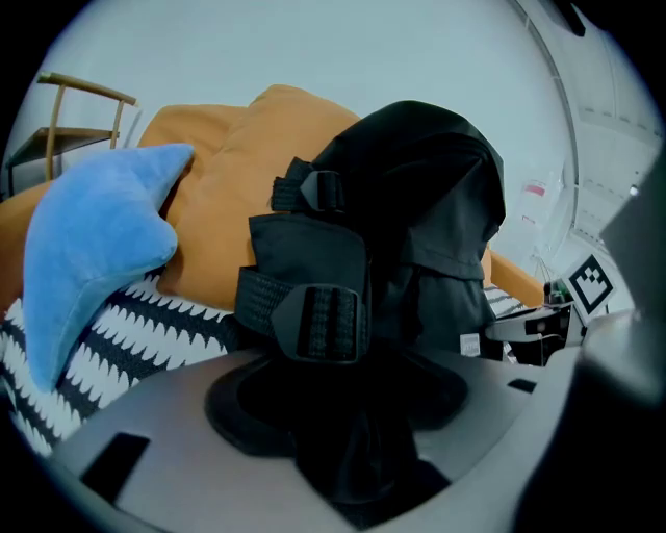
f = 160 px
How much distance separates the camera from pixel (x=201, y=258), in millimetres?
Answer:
132 millimetres
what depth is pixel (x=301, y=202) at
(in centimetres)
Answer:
11.4 centimetres
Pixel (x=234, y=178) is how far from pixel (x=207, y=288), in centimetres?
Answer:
11.8 centimetres
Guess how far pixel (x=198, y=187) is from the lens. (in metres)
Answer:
0.134 metres
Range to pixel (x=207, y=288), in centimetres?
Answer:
13.7 centimetres
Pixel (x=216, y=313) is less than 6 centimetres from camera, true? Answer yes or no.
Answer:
no
